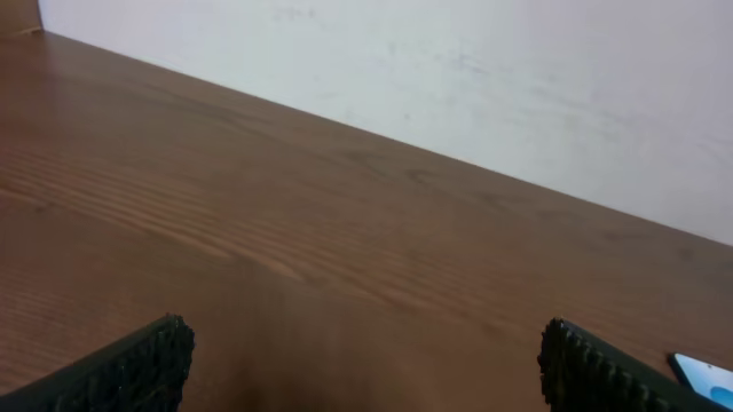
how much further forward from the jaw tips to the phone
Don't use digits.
One hundred sixty-seven millimetres.
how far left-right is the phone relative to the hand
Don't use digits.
Right three hundred fifteen millimetres.
